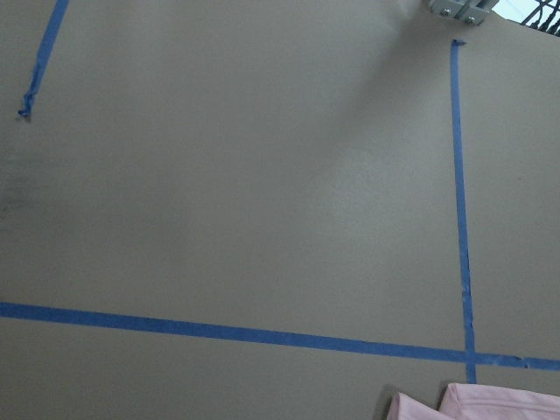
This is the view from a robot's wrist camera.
Which sits in front relative to the camera, the spot at pixel (417, 20) or the spot at pixel (279, 386)? Reply in plain English.

The spot at pixel (279, 386), by the look of it.

How far is it from the spot at pixel (279, 386) over to the spot at pixel (34, 185)? Reply in plain English.

The distance is about 24.1 cm.

distance from the spot at pixel (417, 20) to the spot at pixel (370, 167)? Reply in plain English.

Around 20.1 cm, point to point.

Tell me how far into the scene the spot at pixel (126, 231) sits, measured from the camera. Reply in plain English.

31.6 cm from the camera.

Looking at this photo, what's the depth of the spot at pixel (34, 185)? Reply in plain English.

It's 30.9 cm away.

